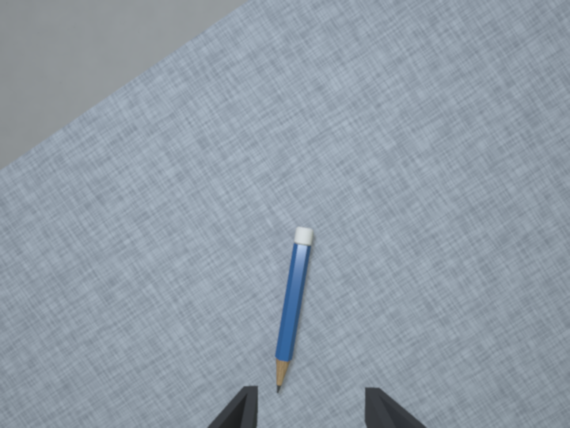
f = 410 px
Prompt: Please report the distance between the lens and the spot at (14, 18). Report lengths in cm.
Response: Approx. 110.6cm

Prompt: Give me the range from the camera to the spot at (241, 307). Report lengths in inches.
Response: Approx. 9.0in

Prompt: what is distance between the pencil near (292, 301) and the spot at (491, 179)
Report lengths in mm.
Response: Approx. 127mm

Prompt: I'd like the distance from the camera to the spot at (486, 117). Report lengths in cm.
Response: Approx. 22.3cm

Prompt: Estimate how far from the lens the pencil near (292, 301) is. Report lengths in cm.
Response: Approx. 22.0cm

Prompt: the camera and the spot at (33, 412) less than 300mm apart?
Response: Yes

